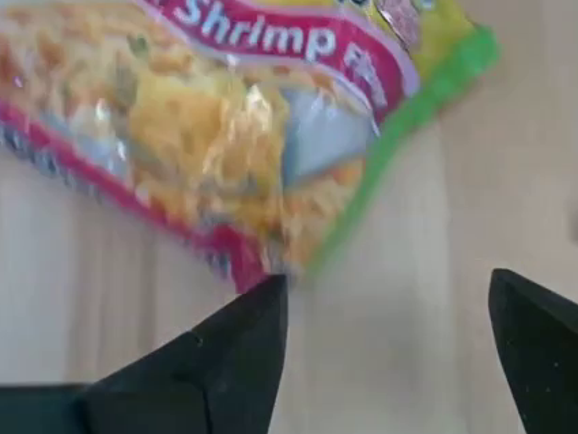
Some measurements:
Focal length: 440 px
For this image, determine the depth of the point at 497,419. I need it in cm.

The point at 497,419 sits about 12.8 centimetres away.

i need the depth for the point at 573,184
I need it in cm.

Maybe 14.6 centimetres.

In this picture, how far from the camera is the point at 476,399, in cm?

Estimated at 12.9 centimetres.

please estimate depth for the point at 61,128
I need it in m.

Roughly 0.127 metres.

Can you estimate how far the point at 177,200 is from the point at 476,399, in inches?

They're about 4.2 inches apart.

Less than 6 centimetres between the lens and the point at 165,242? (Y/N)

N

